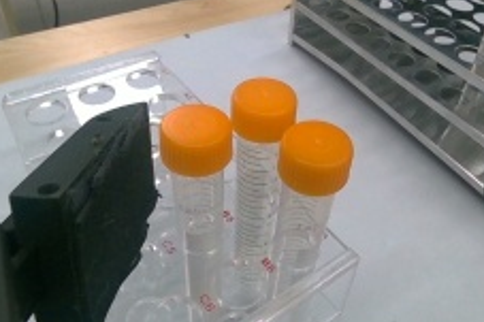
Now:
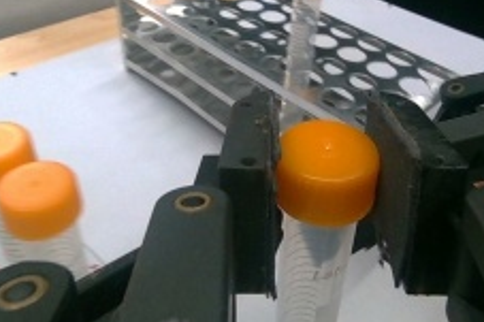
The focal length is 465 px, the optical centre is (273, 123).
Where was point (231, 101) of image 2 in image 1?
[407, 85]
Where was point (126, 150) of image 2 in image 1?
hidden
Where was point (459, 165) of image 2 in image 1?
on the gripper
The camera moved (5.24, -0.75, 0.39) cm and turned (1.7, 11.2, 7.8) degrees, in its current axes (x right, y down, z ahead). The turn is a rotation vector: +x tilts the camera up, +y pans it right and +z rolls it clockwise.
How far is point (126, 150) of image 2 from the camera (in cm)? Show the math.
Match in image 1: hidden, so can't triangulate
Depth by eye ≈ 31.8 cm
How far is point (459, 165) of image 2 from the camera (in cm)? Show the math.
Match in image 1: it moves with the camera, so can't triangulate
Depth by eye ≈ 7.7 cm
